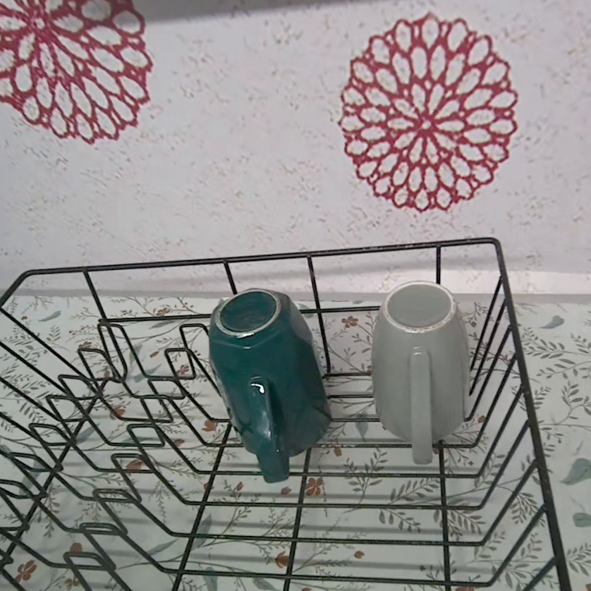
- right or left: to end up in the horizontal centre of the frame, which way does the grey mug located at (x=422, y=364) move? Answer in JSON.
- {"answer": "left"}
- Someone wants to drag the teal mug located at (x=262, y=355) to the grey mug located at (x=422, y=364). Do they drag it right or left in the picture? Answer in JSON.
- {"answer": "right"}
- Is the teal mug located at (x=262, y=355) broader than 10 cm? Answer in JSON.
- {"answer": false}
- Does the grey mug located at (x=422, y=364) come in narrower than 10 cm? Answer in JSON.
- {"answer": true}
